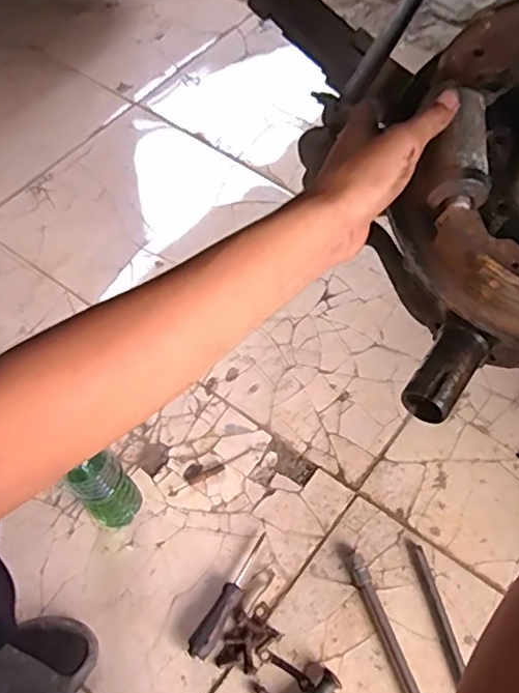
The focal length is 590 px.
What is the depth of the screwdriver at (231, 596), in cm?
74.0
